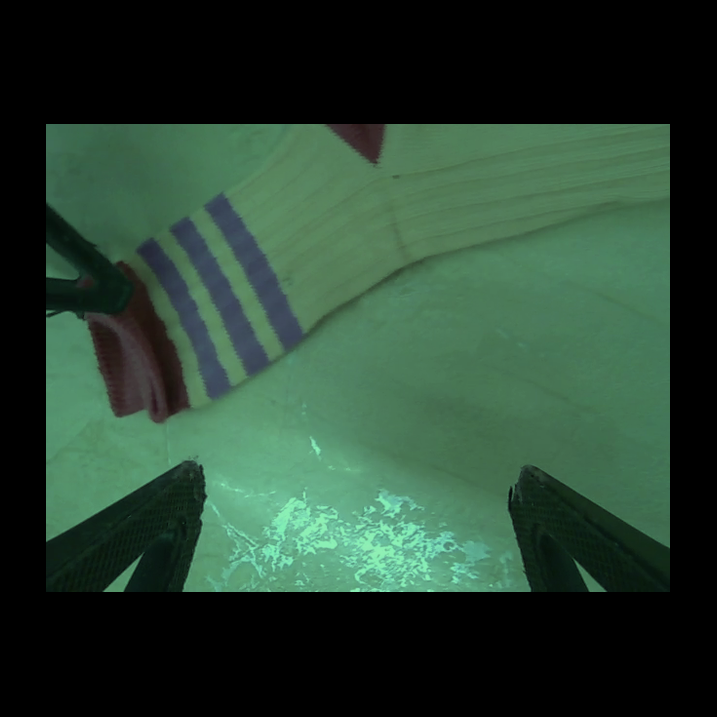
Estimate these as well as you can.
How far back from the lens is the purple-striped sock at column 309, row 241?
Looks like 19.0 cm.
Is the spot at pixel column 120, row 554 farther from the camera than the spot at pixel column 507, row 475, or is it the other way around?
My answer is the spot at pixel column 507, row 475.
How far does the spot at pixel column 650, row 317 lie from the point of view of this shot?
The camera is 15.0 cm from the spot at pixel column 650, row 317.
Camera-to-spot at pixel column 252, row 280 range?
That's 19.4 cm.
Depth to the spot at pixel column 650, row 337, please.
Roughly 14.9 cm.
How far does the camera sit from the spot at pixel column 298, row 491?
Looks like 17.8 cm.
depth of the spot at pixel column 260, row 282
I'd say 19.3 cm.
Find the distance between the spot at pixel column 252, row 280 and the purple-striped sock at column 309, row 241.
3.5 cm
